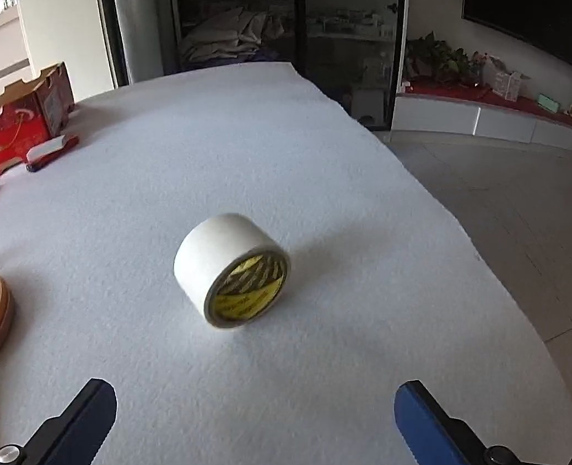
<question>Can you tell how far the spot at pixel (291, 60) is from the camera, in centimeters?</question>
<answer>about 124.3 centimeters</answer>
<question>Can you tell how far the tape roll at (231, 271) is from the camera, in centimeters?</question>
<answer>about 13.5 centimeters</answer>
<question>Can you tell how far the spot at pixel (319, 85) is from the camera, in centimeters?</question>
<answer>about 137.8 centimeters</answer>
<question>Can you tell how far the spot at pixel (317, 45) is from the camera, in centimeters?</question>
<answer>about 126.0 centimeters</answer>
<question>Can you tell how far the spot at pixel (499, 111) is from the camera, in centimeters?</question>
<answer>about 157.0 centimeters</answer>
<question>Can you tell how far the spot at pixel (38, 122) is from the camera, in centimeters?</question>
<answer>about 31.4 centimeters</answer>
